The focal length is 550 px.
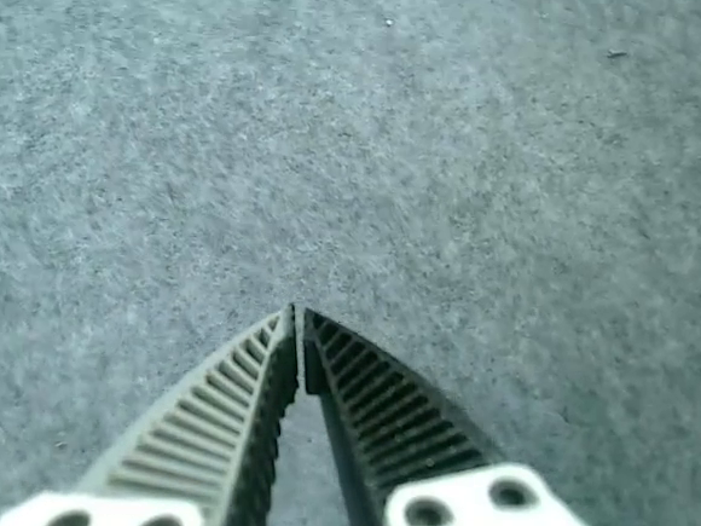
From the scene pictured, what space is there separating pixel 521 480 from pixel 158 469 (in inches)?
2.09

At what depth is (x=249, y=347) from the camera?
0.12m

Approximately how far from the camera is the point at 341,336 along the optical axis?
0.392ft

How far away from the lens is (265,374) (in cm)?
10.7

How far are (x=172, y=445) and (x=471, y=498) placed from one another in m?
0.05

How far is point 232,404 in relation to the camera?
0.320 feet

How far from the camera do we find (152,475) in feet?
0.27

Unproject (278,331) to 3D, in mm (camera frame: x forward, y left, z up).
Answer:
(122, 16, -15)

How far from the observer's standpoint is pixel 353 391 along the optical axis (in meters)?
0.10

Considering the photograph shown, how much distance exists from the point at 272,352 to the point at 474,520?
2.17 inches

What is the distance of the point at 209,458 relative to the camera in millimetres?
87

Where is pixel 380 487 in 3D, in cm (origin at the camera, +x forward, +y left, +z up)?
(8.3, -0.4, -3.3)

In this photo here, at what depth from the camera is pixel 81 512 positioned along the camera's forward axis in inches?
2.85

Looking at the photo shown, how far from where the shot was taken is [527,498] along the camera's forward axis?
76 mm

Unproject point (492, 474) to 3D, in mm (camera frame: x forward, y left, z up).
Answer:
(78, -20, -30)
